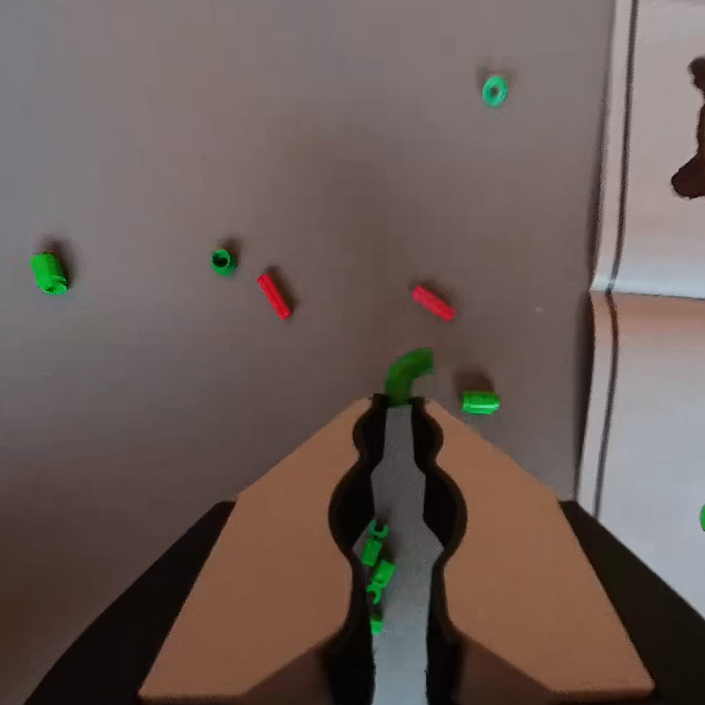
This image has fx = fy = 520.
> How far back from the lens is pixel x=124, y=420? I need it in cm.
17.8 cm
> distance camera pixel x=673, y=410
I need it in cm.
15.8 cm
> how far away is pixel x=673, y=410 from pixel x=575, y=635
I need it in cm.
12.3 cm
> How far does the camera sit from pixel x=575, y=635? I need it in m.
0.062 m
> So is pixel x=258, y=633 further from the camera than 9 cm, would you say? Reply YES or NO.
NO
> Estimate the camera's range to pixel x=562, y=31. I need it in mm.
191 mm
